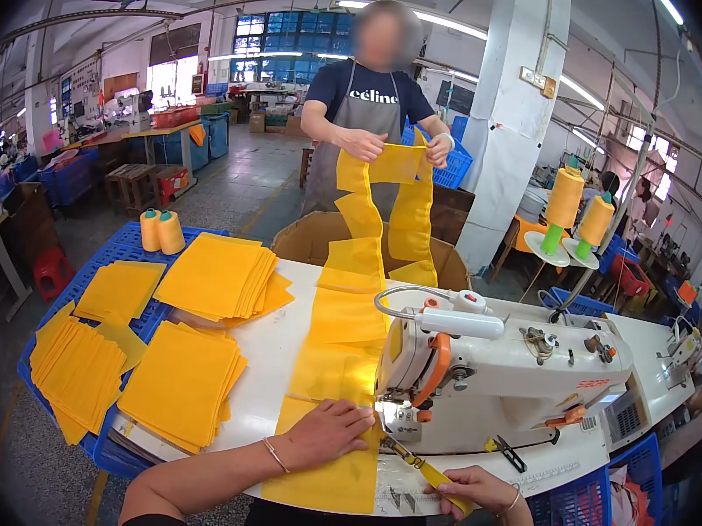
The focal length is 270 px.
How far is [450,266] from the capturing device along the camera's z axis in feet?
3.41

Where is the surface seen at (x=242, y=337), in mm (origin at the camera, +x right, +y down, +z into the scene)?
(-204, 141, 464)

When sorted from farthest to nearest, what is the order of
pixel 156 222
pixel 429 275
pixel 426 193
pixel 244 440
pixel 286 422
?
pixel 429 275
pixel 426 193
pixel 156 222
pixel 286 422
pixel 244 440

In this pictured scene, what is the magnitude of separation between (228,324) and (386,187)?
0.88m

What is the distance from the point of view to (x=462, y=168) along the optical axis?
51.80 inches

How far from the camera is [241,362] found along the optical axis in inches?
15.92

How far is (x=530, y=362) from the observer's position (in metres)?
0.26

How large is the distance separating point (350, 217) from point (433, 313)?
1.868ft

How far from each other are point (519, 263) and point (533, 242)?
1778 mm

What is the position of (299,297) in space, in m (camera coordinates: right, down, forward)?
(-0.113, 0.075, 0.584)

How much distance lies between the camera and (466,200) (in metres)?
1.43

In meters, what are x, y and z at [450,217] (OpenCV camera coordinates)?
(0.591, -0.272, 1.518)

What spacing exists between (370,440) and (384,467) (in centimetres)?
5.2

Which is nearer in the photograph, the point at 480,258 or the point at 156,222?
the point at 156,222

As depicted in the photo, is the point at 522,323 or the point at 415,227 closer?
the point at 522,323

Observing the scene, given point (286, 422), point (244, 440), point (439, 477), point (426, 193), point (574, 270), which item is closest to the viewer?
point (439, 477)

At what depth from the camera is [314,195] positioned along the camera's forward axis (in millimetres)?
1027

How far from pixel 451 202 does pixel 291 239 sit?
983 mm

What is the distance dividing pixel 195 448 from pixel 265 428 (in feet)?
0.39

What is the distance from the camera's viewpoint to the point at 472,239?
73.00 inches

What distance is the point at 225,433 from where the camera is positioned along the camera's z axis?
1.053 feet

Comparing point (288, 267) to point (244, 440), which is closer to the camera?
point (244, 440)

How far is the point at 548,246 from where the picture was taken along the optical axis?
459 mm
